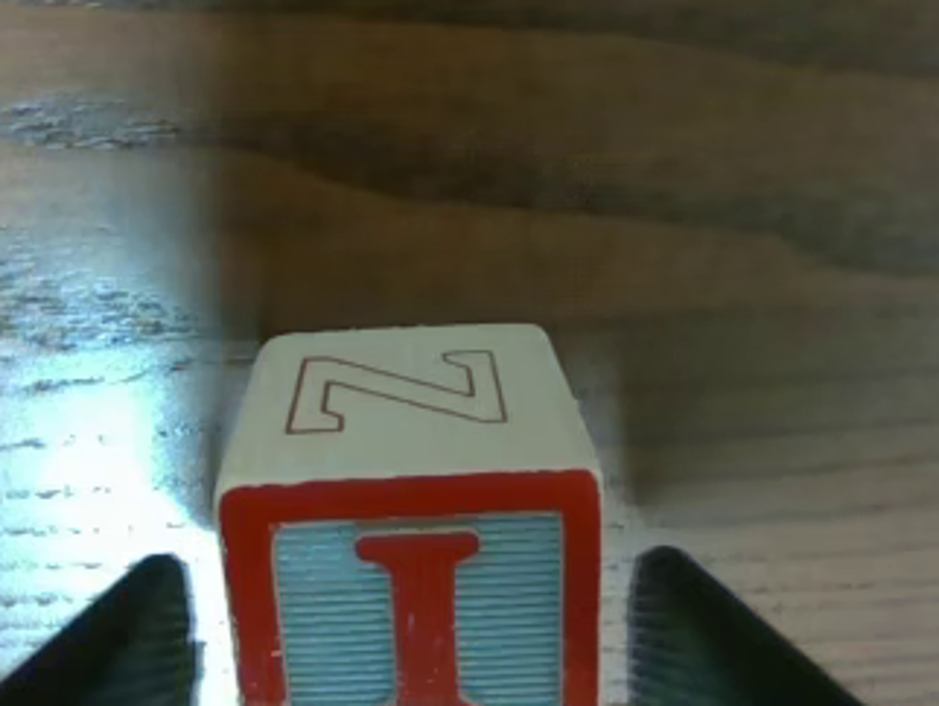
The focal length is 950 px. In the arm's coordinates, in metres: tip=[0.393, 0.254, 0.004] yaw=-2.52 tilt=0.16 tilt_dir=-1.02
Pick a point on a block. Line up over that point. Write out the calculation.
Block: pixel (412, 482)
Spot straight below the gripper: (397, 626)
Gap right in the picture ~ 0.000 m
Gap up in the picture ~ 0.024 m
Picture right, in the arm's axes = (cos(yaw), sin(yaw)) = (cos(-2.52), sin(-2.52)) = (-0.813, -0.582)
Picture up, in the arm's axes = (-sin(yaw), cos(yaw)) = (0.582, -0.813)
Move = gap right * picture right + gap up * picture up = 0.000 * (-0.813, -0.582) + 0.024 * (0.582, -0.813) = (0.014, -0.020) m
New position = tip + move = (0.393, 0.254) + (0.014, -0.020) = (0.407, 0.234) m
Length of the move = sqrt(0.014**2 + (-0.020)**2) = 0.024 m
Already lined up (within 0.02 m)? 0.024 >= 0.02, so no
